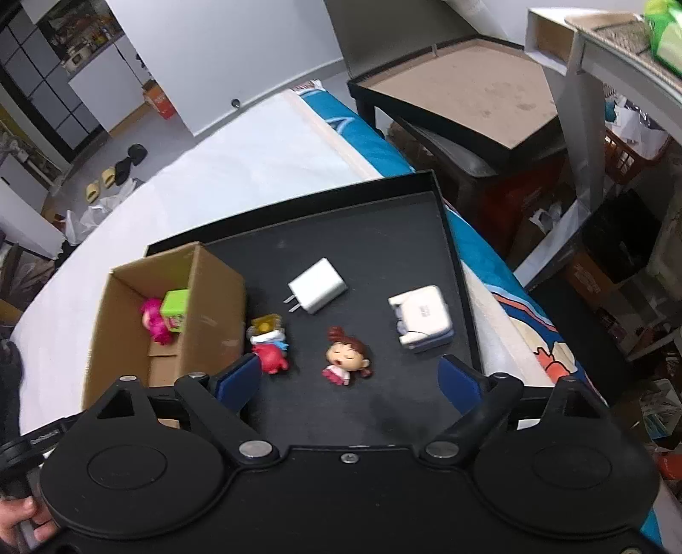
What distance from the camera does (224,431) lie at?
62mm

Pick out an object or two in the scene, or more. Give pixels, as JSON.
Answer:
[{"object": "green packet", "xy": [665, 25]}, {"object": "metal shelf rack", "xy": [596, 56]}]

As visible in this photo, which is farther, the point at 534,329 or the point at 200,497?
the point at 534,329

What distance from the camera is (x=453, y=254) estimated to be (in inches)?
11.84

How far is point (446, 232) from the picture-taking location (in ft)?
1.053

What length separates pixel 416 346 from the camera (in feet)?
0.851

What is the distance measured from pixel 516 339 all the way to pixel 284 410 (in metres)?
0.229

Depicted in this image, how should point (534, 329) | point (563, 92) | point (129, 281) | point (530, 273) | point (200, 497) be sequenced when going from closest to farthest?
point (200, 497)
point (563, 92)
point (534, 329)
point (129, 281)
point (530, 273)

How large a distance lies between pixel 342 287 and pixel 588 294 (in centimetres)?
60.7

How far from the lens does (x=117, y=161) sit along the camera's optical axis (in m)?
1.694

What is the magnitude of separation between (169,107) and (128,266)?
2059mm

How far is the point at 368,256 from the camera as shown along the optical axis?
13.41 inches

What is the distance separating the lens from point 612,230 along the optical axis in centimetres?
45.5

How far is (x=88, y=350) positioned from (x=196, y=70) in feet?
4.346

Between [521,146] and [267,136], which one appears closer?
[521,146]

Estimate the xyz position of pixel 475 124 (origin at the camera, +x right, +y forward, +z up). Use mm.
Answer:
(194, 420, 245)

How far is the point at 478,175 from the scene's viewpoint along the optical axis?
387 millimetres

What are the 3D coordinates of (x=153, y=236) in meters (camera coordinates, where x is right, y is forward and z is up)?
(-0.339, 0.471, 0.080)
